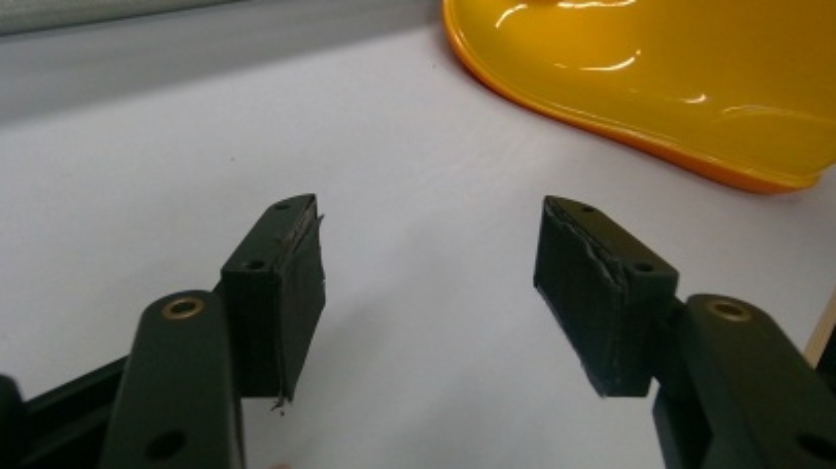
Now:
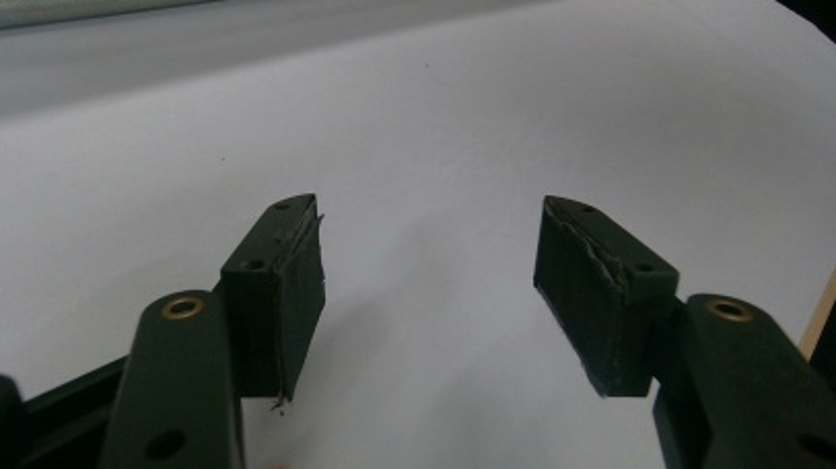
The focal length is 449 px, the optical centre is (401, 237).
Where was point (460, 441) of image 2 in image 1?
[459, 439]
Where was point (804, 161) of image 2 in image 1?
hidden
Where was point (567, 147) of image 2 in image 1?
[573, 147]
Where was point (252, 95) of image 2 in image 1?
[259, 96]
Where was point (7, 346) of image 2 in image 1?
[22, 342]
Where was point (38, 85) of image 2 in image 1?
[51, 88]
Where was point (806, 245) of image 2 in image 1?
[816, 247]
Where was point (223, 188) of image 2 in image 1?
[230, 188]
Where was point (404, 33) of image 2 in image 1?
[411, 33]
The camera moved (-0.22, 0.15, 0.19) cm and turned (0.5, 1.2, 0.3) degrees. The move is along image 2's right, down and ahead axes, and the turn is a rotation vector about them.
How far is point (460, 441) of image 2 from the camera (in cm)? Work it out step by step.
Same point in image 1: (459, 439)
Lens distortion: small
Without the rotation = (459, 439) rotated by (-0.5, -1.2, -0.3) degrees = (451, 443)
Parallax in x = 451 − 460 = -9 px, too small to triangulate
Depth ≈ 12.4 cm
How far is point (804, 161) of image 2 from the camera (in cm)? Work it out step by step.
Same point in image 1: hidden, so can't triangulate
Depth ≈ 28.0 cm
